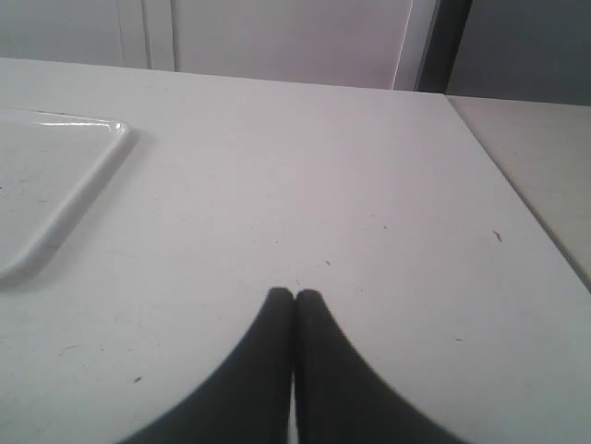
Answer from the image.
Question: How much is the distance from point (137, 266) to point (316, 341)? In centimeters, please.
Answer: Somewhere around 29.7 cm.

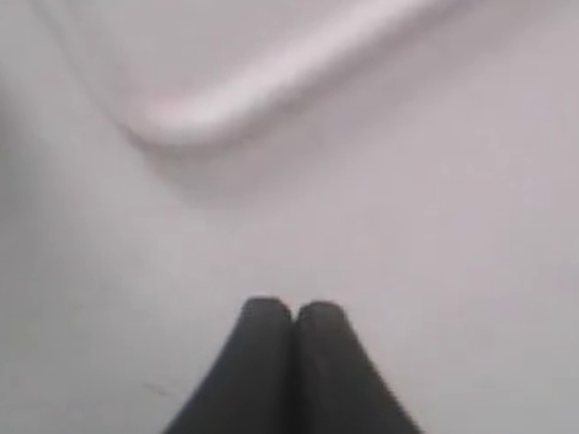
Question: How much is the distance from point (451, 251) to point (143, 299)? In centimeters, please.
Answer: Somewhere around 10.3 cm.

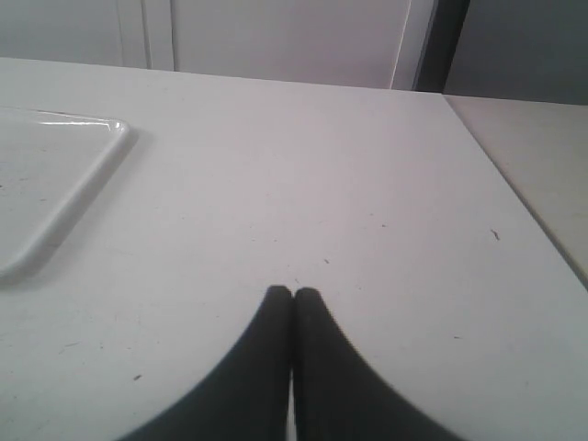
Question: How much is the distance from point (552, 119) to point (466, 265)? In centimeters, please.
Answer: Somewhere around 42.4 cm.

